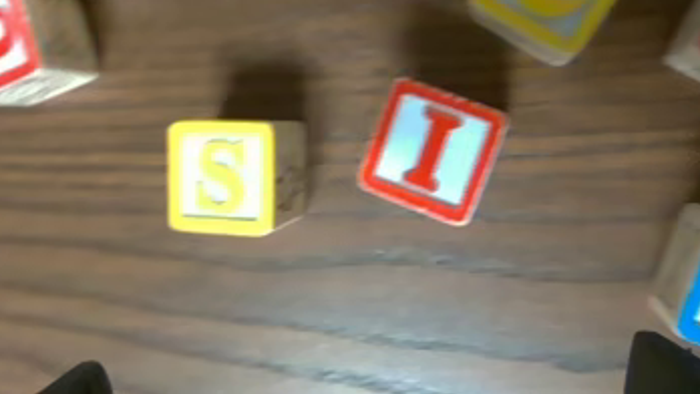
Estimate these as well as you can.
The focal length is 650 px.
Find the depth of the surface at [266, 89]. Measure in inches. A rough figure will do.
8
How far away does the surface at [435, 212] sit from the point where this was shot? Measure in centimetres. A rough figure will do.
16
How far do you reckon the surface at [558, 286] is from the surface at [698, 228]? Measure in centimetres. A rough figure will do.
4
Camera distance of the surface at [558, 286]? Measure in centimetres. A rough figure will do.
19
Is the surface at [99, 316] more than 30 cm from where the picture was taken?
no
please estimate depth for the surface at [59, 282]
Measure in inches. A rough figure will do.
9
